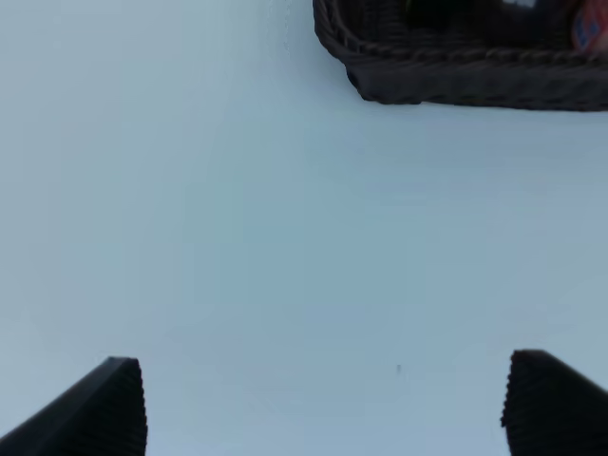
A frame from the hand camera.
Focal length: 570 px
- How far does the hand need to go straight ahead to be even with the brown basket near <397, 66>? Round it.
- 25 cm.
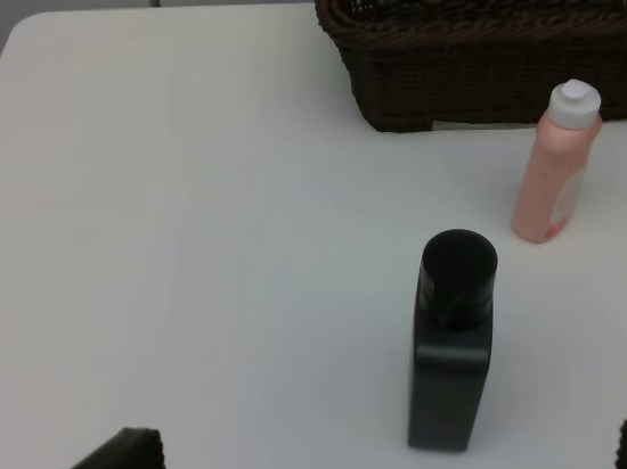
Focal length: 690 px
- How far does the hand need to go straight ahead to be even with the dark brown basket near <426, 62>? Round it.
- 39 cm.
